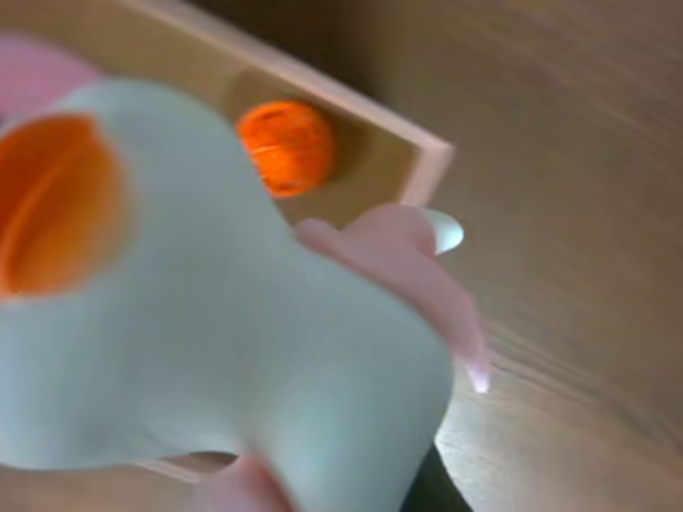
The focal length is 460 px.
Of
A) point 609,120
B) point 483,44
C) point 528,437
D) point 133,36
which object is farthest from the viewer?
point 528,437

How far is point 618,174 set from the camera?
0.301 m

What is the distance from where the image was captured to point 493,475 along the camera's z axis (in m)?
0.361

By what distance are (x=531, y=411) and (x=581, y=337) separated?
0.217ft

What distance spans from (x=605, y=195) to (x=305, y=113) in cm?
20.1

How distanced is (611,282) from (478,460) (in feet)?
0.533

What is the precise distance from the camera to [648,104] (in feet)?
0.951

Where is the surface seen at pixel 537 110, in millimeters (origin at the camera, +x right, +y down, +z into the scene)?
(119, -89, 284)

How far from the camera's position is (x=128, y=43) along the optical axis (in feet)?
0.824

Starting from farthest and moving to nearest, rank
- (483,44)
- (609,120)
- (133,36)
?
1. (609,120)
2. (483,44)
3. (133,36)

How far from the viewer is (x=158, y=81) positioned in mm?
258

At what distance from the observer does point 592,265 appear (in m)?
0.318

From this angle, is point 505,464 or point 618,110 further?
point 505,464

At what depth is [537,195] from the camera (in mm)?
300

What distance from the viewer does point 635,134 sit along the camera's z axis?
294 millimetres

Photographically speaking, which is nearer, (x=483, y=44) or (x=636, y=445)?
(x=483, y=44)

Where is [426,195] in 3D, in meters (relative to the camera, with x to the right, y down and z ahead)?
(0.053, -0.038, 0.293)

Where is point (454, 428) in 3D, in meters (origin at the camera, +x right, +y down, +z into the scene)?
(0.083, 0.128, 0.345)

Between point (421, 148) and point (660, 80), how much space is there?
15.1cm

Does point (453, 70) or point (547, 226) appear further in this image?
point (547, 226)

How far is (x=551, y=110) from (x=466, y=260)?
0.105 meters

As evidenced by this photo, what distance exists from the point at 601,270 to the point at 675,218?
58mm

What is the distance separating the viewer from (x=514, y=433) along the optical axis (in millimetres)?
351
